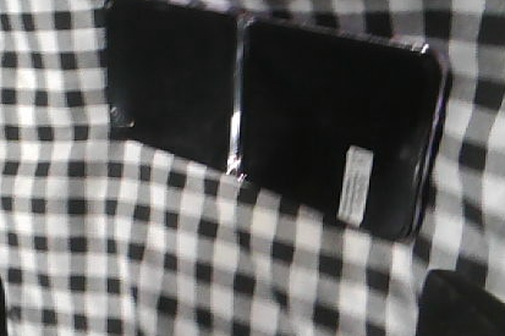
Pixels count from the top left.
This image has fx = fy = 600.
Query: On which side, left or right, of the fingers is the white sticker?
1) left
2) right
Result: 2
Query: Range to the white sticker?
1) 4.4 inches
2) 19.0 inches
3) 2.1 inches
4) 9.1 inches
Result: 4
